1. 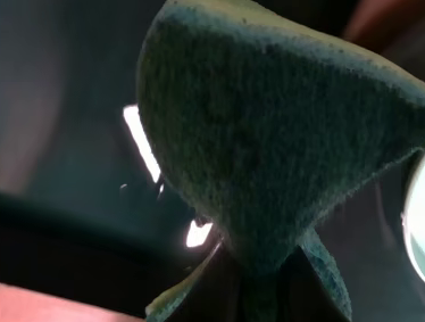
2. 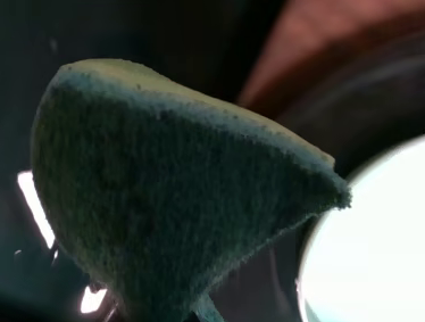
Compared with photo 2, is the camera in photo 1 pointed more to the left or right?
left
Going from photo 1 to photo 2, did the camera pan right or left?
right
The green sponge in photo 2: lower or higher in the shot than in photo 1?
lower
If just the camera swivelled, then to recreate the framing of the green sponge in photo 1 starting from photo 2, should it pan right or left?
left
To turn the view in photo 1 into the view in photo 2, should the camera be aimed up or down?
up
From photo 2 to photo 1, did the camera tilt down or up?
down
